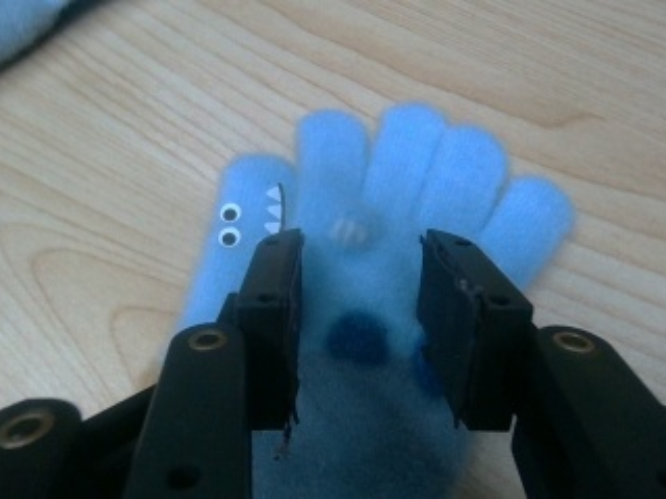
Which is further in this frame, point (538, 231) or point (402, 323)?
point (538, 231)

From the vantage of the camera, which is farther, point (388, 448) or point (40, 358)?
point (40, 358)

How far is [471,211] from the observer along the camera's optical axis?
117 mm

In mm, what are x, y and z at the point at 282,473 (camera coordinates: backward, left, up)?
(-83, 9, -41)

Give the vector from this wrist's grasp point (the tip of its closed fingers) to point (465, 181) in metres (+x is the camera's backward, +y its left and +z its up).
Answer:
(-0.008, -0.030, 0.024)

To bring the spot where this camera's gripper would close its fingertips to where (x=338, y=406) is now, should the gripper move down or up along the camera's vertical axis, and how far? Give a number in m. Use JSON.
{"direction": "down", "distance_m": 0.023}

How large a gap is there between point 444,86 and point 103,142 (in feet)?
0.356

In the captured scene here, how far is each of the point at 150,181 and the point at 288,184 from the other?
0.139 feet

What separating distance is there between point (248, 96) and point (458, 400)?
0.112m

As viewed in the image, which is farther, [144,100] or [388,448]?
[144,100]

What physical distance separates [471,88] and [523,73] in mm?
19

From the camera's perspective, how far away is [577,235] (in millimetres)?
124

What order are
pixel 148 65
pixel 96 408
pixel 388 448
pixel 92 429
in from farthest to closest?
pixel 148 65, pixel 96 408, pixel 388 448, pixel 92 429

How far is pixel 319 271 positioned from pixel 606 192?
87 mm

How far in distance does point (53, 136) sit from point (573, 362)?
0.150 m

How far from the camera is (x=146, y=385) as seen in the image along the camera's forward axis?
10.7 cm

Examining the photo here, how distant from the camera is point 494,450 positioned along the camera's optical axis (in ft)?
0.332

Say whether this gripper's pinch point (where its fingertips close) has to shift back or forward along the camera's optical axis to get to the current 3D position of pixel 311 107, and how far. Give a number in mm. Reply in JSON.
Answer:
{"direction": "forward", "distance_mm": 30}

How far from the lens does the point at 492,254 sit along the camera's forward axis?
0.114 meters

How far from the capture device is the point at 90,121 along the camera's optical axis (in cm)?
13.9

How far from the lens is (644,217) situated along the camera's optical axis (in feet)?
0.418

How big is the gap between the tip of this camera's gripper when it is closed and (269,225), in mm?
25

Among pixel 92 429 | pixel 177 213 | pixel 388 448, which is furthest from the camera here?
pixel 177 213

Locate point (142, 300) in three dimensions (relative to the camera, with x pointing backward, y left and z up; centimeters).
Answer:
(-11.5, 4.9, -1.3)

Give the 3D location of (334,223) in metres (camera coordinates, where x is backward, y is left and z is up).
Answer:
(-0.113, 0.000, 0.006)

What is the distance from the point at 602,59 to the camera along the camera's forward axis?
15.2 centimetres

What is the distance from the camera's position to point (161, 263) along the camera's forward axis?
12.0cm
